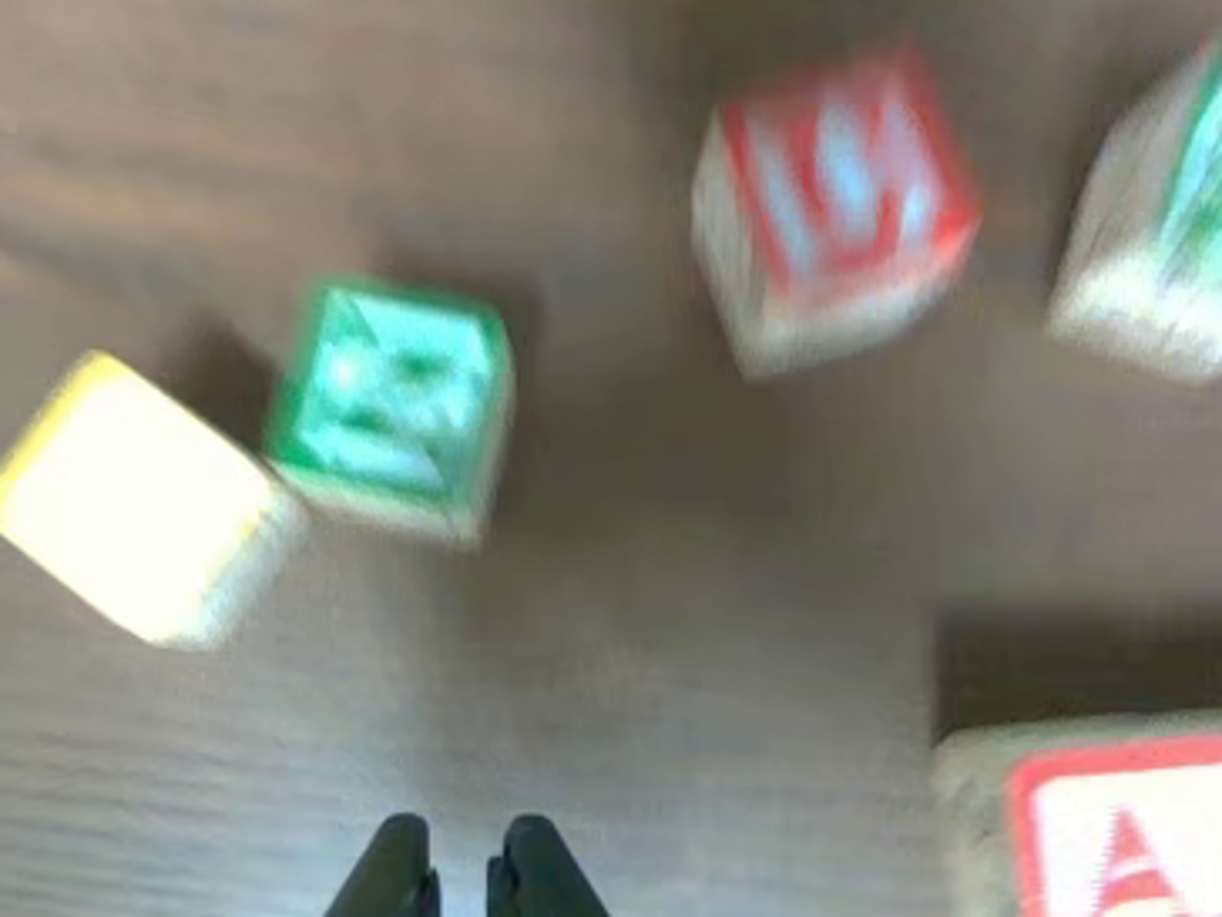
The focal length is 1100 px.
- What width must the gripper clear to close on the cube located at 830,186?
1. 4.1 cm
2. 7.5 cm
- 1
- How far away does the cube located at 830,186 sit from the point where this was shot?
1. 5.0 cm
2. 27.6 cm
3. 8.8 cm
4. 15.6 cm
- 4
